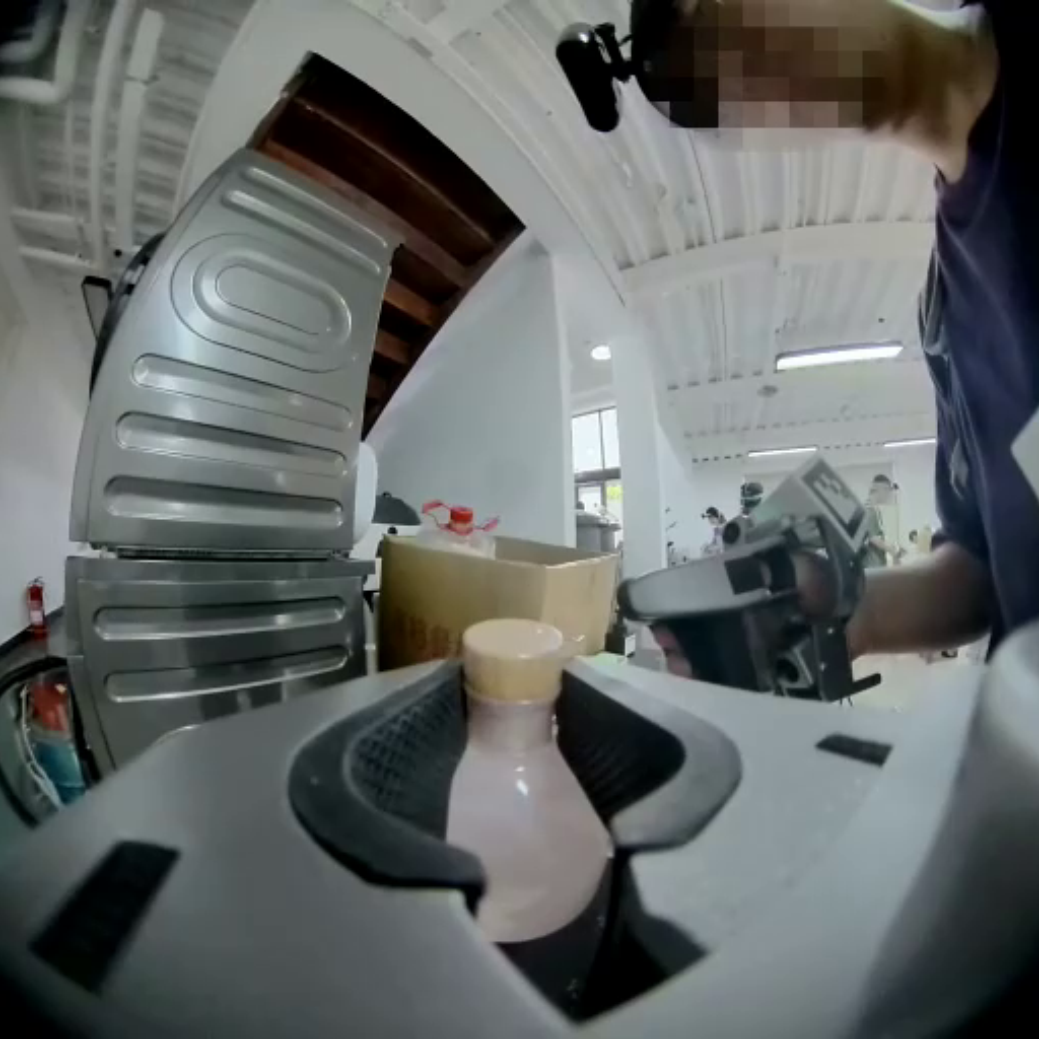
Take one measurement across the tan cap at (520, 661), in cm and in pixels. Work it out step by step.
Real size ~ 3.5 cm
Edges: (463, 661), (565, 661)
Apparent size = 565 - 463 = 102 px
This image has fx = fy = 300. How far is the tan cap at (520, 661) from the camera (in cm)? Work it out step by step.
Depth = focal length * real size / apparent size = 300 * 3.5 / 102 = 10.3 cm
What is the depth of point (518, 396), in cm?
134.7
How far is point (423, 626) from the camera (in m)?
0.749
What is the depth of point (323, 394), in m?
0.499
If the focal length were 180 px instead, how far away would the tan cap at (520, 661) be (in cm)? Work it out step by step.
Depth = focal length * real size / apparent size = 180 * 3.5 / 102 = 6.2 cm
